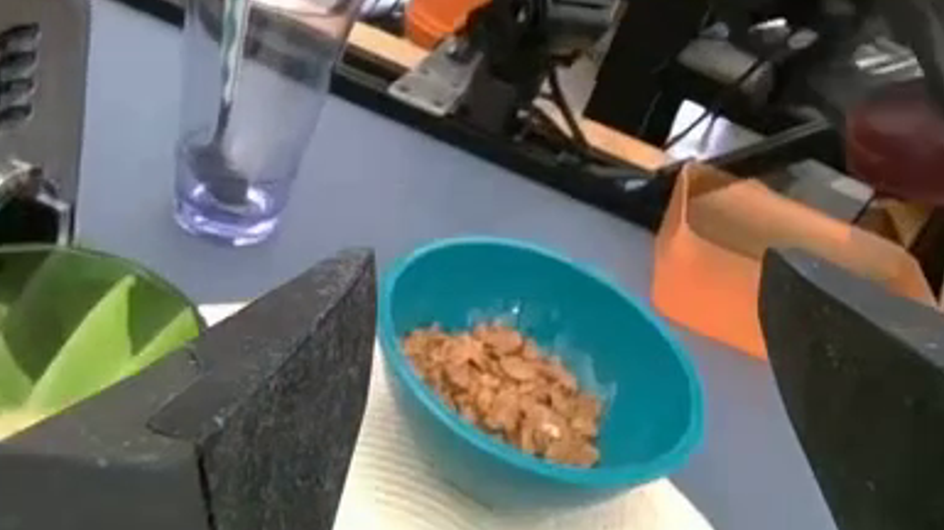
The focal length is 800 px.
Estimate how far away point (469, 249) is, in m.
0.406
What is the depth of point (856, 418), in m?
0.083
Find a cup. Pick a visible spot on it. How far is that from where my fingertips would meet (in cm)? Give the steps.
Where the fingertips would meet: pixel (573, 296), depth ≈ 11.0 cm
Cup: pixel (243, 136), depth ≈ 42.4 cm
Ahead = object depth − fingertip depth = 42.4 − 11.0 = 31.4 cm
Right of the fingertips ≈ -14.7 cm
Down from the fingertips ≈ -3.1 cm
Distance = √(ahead² + right² + down²) = √(31.4² + (-14.7)² + (-3.1)²) = 34.8 cm
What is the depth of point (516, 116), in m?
0.665
